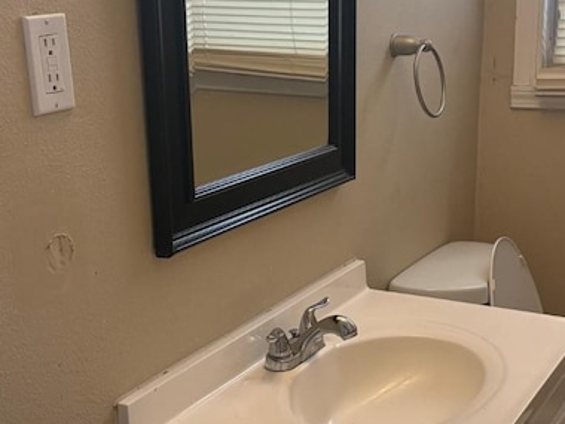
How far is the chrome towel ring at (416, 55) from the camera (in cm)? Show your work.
Opposite edges: (394, 35), (441, 116)
Real size ≈ 19.6 cm
Size in the image = sqrt((441 - 394)^2 + (116 - 35)^2) = 94 px
Focal length ≈ 950 px
Depth = focal length * real size / size in the image = 950 * 19.6 / 94 = 198.1 cm
